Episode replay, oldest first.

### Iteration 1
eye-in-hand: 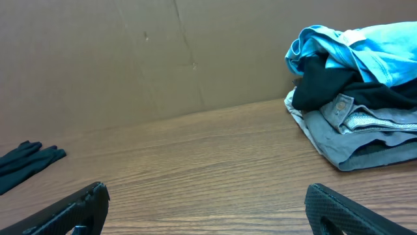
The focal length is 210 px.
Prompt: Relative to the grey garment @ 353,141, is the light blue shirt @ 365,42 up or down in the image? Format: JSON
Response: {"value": "up"}

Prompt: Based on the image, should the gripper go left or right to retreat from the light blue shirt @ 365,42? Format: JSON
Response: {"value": "left"}

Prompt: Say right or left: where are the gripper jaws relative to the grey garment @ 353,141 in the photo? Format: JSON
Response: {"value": "left"}

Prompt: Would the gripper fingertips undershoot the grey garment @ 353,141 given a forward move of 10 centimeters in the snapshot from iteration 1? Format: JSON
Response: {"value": true}


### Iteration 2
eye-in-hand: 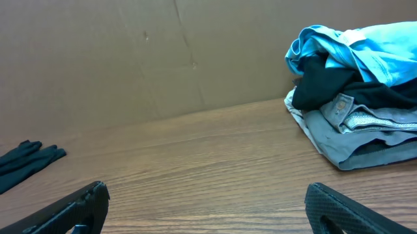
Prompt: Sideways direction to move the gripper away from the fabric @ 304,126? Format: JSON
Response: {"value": "left"}

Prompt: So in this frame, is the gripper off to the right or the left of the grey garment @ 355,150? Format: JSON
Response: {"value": "left"}

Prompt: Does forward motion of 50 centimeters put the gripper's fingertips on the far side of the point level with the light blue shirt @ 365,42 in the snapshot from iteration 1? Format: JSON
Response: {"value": true}

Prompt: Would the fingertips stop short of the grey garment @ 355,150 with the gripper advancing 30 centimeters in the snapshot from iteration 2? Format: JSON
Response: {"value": false}

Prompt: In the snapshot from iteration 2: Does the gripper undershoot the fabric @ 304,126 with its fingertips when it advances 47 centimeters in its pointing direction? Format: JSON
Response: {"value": false}

